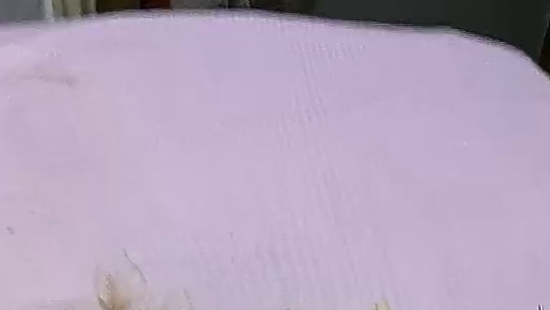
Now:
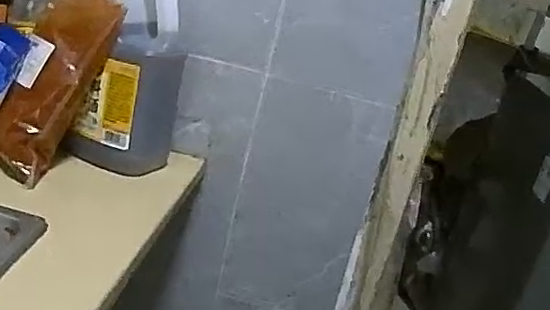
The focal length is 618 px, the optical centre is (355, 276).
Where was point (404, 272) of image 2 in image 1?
hidden
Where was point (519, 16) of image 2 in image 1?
out of view
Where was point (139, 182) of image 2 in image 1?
out of view
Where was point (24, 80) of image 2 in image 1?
out of view
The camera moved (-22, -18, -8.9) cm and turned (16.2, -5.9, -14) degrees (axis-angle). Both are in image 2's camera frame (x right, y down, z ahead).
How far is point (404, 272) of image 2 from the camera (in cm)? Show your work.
In image 1: hidden, so can't triangulate
Depth ~ 185.6 cm
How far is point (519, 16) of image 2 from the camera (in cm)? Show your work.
In image 1: out of view, so can't triangulate
Depth ~ 178.9 cm
